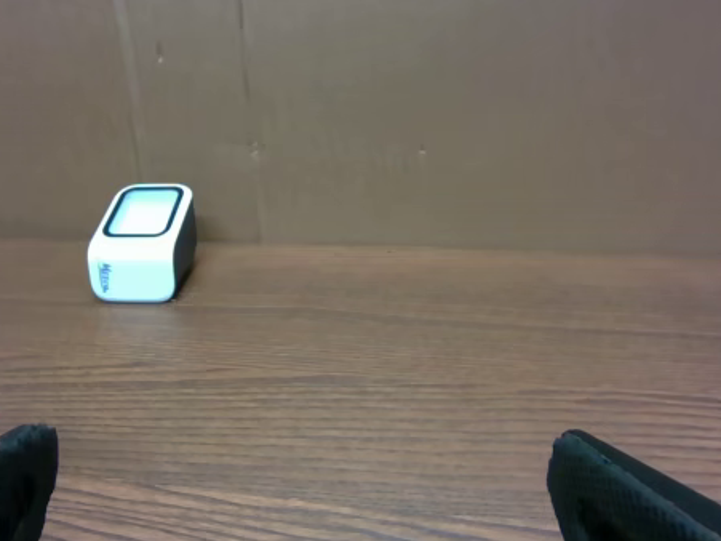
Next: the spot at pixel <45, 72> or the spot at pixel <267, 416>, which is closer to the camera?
The spot at pixel <267, 416>
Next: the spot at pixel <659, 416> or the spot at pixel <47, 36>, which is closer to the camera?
The spot at pixel <659, 416>
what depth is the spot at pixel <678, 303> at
52.6 centimetres
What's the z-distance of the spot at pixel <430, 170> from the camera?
59.6 centimetres
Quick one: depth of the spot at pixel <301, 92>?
56.8 centimetres
